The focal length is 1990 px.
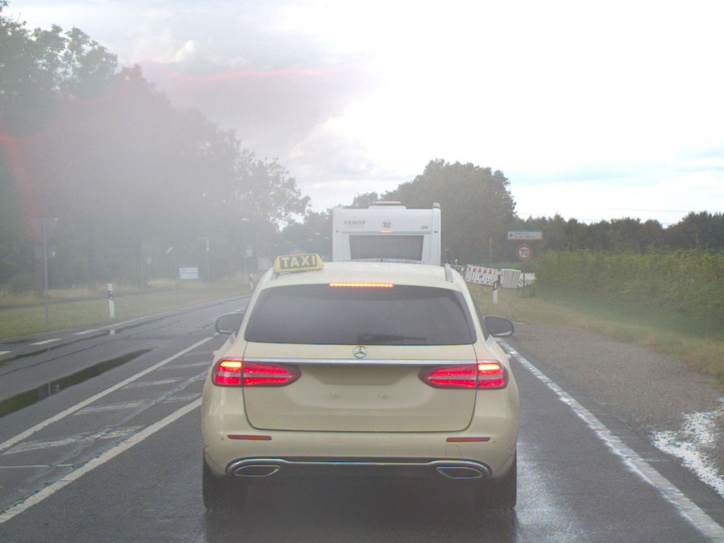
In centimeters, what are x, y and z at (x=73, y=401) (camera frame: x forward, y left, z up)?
(2114, 306, -137)

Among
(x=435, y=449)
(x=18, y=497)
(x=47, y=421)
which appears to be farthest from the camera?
(x=47, y=421)

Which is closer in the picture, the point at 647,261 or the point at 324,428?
the point at 324,428

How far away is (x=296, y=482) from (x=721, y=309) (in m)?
38.3

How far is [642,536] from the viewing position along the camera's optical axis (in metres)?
10.8

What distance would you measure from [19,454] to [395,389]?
18.1ft

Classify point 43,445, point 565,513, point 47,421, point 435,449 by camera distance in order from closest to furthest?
point 435,449, point 565,513, point 43,445, point 47,421

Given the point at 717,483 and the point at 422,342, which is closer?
the point at 422,342

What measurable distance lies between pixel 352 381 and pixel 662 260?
5162cm

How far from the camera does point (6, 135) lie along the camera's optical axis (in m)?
70.3

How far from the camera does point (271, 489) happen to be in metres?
10.8

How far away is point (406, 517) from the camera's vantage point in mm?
10731

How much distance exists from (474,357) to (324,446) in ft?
3.08

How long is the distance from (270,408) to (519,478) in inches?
56.4

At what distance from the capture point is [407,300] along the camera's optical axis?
35.0 feet

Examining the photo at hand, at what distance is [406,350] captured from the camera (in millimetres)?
10649

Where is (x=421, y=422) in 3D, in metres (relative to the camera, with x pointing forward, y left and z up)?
(10.61, -0.32, -0.80)

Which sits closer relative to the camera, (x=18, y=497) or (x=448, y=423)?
(x=448, y=423)

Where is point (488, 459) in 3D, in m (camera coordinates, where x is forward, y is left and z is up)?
(10.57, -0.67, -1.00)

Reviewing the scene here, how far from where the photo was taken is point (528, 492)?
1059cm

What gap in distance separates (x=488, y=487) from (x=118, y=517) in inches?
89.2

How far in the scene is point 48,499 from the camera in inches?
489

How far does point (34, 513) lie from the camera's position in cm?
1171
